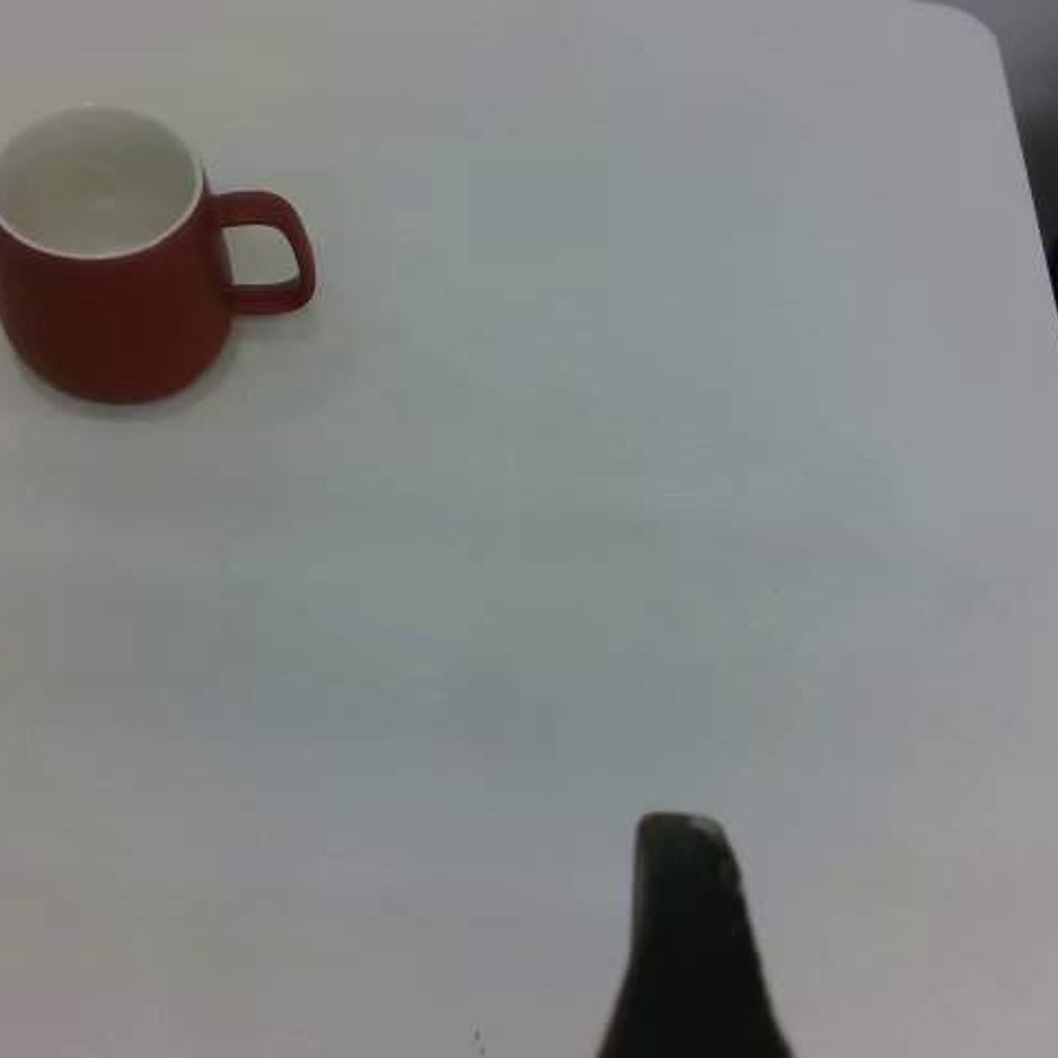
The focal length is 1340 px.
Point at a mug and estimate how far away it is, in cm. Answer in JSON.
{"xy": [117, 296], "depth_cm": 49.3}
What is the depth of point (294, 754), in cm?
48.2
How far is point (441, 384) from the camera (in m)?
0.571
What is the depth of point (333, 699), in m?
0.494
